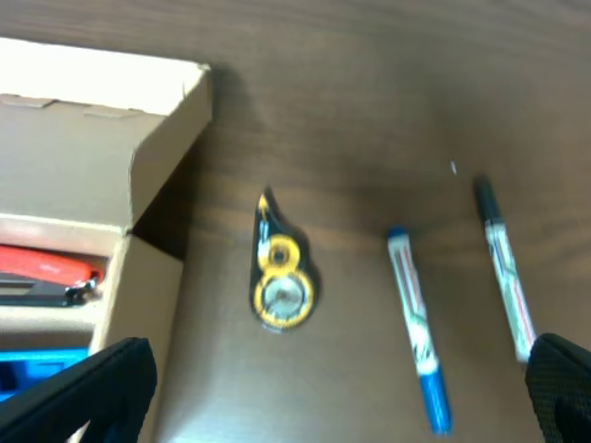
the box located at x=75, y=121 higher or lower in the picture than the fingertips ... Higher.
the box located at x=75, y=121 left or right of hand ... Left.
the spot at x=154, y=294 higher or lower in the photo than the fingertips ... Higher.
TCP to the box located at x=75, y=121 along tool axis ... 8 inches.
